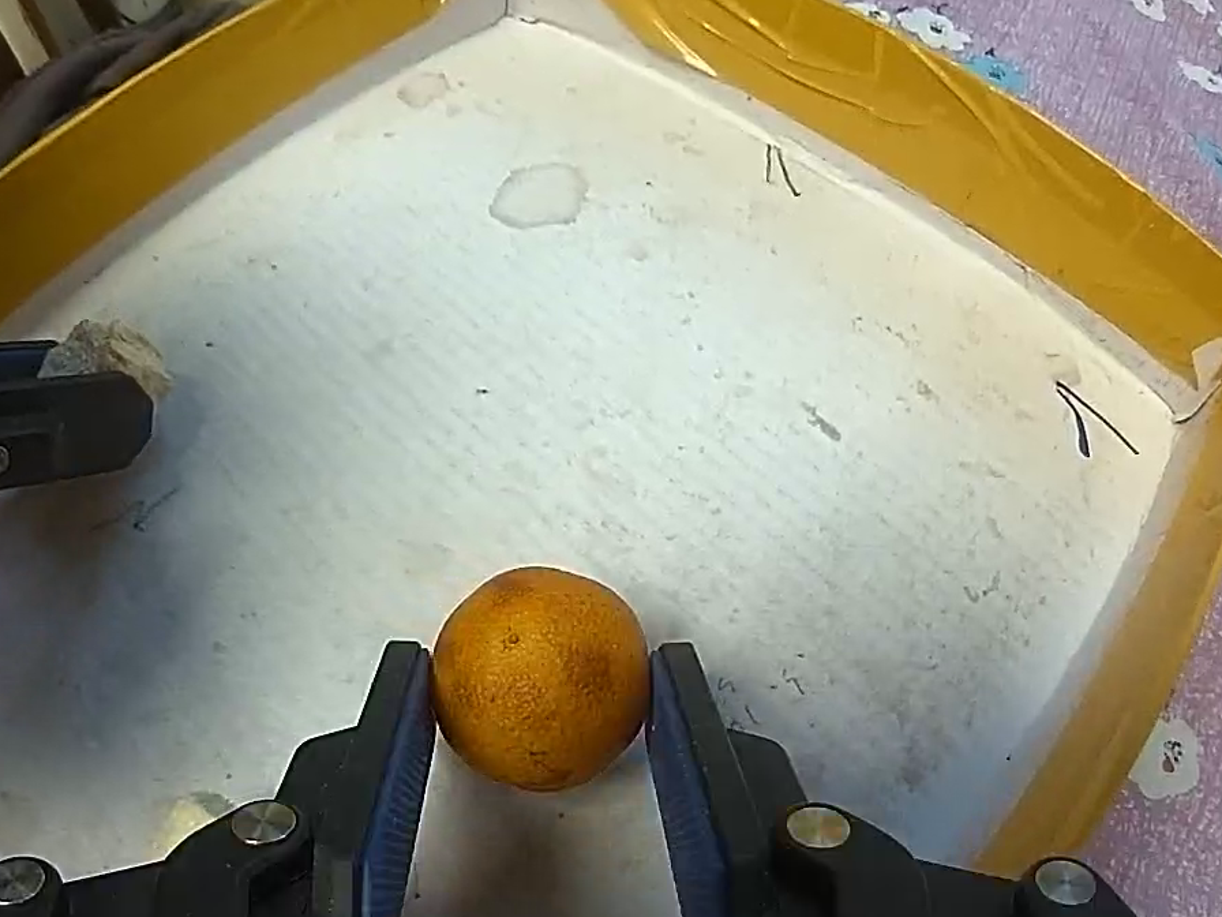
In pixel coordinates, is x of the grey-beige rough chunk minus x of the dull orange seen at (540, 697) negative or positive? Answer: negative
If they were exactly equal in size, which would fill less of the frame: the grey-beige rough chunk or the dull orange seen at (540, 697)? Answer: the grey-beige rough chunk
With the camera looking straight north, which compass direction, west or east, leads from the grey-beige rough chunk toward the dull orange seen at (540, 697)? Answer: east
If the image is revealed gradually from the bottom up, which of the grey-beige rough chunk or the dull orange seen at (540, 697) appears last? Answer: the grey-beige rough chunk
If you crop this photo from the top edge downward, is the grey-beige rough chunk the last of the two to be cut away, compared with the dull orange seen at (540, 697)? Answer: no
